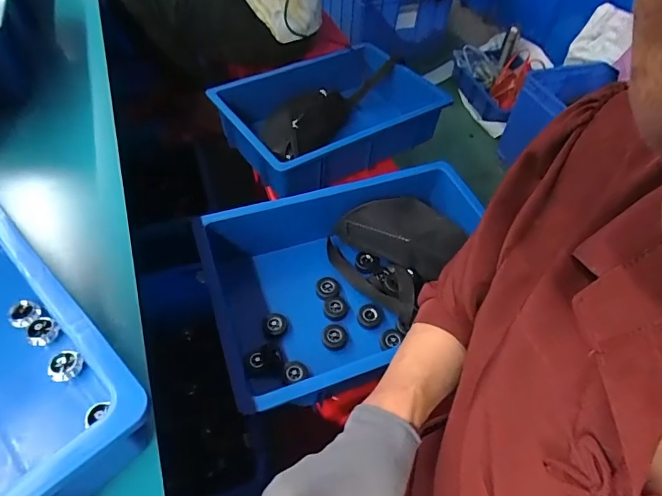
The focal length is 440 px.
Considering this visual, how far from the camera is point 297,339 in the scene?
667mm

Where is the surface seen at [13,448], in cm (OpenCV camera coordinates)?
(-23.9, 15.1, 32.9)

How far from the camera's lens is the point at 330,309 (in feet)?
2.247

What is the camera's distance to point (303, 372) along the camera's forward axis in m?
0.622

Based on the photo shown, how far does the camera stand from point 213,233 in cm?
67.4

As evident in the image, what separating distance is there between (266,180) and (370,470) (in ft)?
2.350

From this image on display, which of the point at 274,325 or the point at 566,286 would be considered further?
the point at 274,325

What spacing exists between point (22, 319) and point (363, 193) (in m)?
0.501

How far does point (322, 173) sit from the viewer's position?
2.775 ft

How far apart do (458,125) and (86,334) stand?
1775 mm

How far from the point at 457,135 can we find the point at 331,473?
1720mm

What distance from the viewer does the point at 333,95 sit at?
1.015 metres

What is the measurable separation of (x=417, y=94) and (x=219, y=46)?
18.68 inches

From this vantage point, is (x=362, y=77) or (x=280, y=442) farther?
(x=362, y=77)

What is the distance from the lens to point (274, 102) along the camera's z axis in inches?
38.50

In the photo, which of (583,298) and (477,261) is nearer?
(583,298)

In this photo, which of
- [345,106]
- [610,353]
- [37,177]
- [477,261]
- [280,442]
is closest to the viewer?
[610,353]

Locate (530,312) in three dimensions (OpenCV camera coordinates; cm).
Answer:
(12.2, 4.0, 26.7)

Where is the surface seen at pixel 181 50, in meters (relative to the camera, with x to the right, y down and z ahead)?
(-0.338, -0.448, 0.990)

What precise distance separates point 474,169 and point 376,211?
3.502 ft

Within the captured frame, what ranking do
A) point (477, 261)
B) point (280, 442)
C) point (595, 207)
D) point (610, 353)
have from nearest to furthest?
point (610, 353) < point (595, 207) < point (477, 261) < point (280, 442)

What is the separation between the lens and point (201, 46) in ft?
3.245

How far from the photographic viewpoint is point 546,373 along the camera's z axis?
25.4 cm
